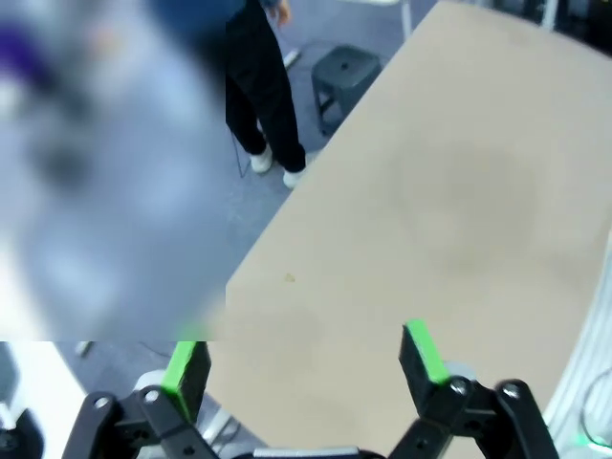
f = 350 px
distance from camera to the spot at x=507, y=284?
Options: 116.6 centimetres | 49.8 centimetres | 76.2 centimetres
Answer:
49.8 centimetres
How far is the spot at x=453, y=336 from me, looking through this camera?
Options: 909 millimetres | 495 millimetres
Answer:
495 millimetres
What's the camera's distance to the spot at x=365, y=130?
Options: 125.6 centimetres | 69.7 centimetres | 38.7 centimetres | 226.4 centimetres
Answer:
69.7 centimetres
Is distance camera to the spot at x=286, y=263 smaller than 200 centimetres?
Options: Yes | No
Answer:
Yes
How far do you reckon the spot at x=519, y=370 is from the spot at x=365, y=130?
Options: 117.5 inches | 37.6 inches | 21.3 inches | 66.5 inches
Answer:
21.3 inches
